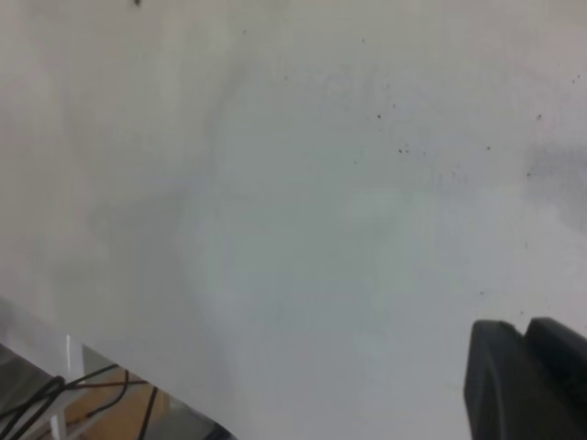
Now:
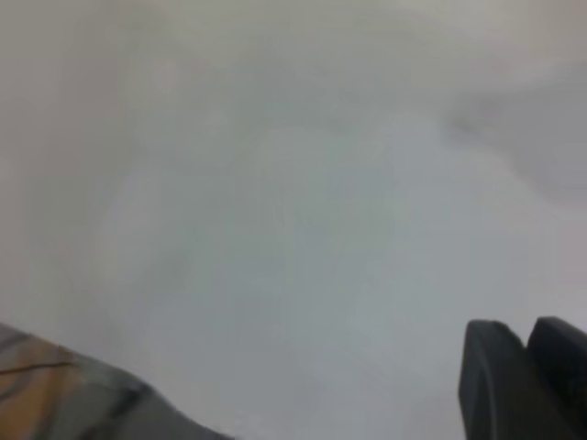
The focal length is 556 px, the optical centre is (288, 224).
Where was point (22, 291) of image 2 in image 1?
[120, 329]
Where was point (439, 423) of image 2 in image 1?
out of view
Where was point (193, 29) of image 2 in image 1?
[313, 76]
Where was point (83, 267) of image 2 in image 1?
[181, 313]
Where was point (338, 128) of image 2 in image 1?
[472, 191]
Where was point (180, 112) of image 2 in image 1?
[291, 162]
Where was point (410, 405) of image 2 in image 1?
out of view
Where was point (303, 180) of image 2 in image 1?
[423, 246]
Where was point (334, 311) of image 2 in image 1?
[450, 399]
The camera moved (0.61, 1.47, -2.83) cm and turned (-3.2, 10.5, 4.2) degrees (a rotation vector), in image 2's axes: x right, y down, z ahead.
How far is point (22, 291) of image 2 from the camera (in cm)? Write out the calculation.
Match in image 1: (120, 329)
Lens distortion: small
Without the rotation = (120, 329) rotated by (3.2, -10.5, -4.2) degrees = (11, 320)
Shift in y = 320 - 291 = 29 px
Pixels from centre = 320 - 224 = 96 px
Depth = (focal length * move down - pixels from centre * move ahead) / shift = (556 * 1.47 - 96 * (-2.83)) / 29 = (817.32 - (-271.68)) / 29 = 1089 / 29 = 37.6 cm
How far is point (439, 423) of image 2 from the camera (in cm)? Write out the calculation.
Match in image 1: out of view, so can't triangulate
Estimated depth ≈ 31.0 cm
